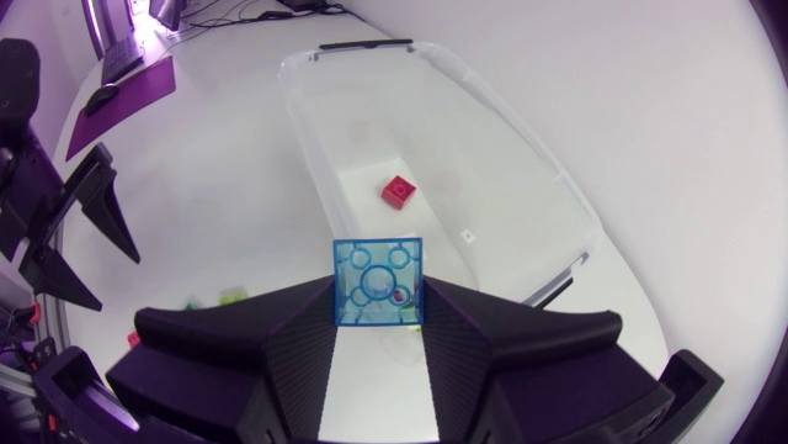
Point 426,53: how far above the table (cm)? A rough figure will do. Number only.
17
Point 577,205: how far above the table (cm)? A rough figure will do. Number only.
17
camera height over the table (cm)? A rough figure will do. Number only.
31
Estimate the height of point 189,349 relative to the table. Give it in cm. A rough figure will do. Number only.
26
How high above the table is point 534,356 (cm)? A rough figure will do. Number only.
27
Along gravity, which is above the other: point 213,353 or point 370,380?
point 213,353
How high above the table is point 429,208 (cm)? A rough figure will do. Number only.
0
